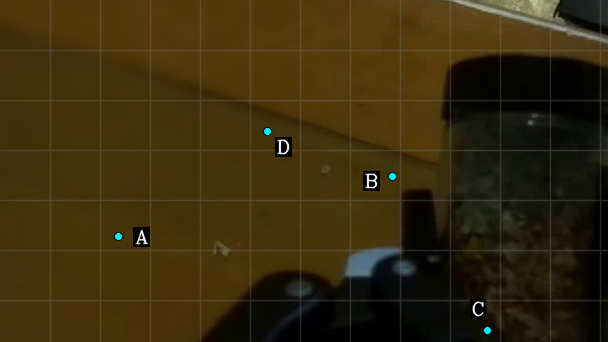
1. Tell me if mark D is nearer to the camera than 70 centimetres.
Yep.
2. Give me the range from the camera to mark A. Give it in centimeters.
35.4 centimetres.
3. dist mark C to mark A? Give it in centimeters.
28.0 centimetres.
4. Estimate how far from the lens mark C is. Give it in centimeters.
9.9 centimetres.
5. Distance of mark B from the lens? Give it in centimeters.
32.0 centimetres.
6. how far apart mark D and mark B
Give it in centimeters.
6.6 centimetres.
